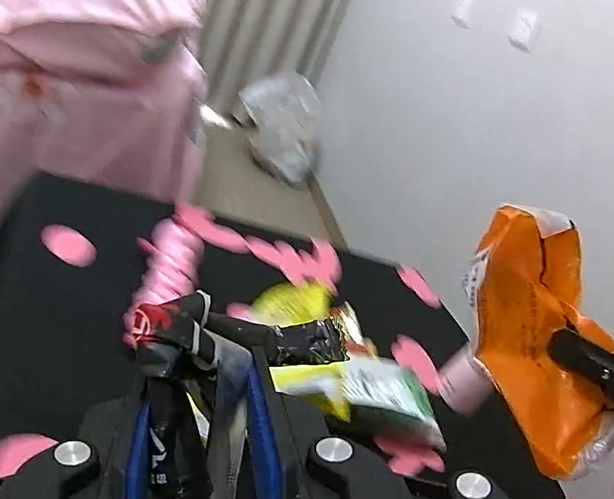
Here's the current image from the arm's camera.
Q: What is the direct line distance between the black pink-patterned table at (52, 317) and the crumpled black foil wrapper at (185, 437)?
[1] 130 mm
[2] 76 mm
[3] 385 mm
[4] 224 mm
A: [4]
Q: How far is the spot at (538, 301) to the spot at (370, 422)?
[1] 293 mm
[2] 523 mm
[3] 936 mm
[4] 164 mm
A: [4]
Q: Give the depth of the black pink-patterned table at (52, 317) relative to the camera.
[1] 177 mm
[2] 272 mm
[3] 75 mm
[4] 115 mm
A: [2]
Q: Need depth of the crumpled black foil wrapper at (185, 437) from the camera.
[1] 98 mm
[2] 424 mm
[3] 204 mm
A: [1]
Q: In this photo, does the spot at (158, 166) lie less than 1300 mm from the point the shot was taken from?
[1] No
[2] Yes
A: [2]
Q: the spot at (370, 422) vs the spot at (564, 367), which is further away
[1] the spot at (370, 422)
[2] the spot at (564, 367)
A: [1]
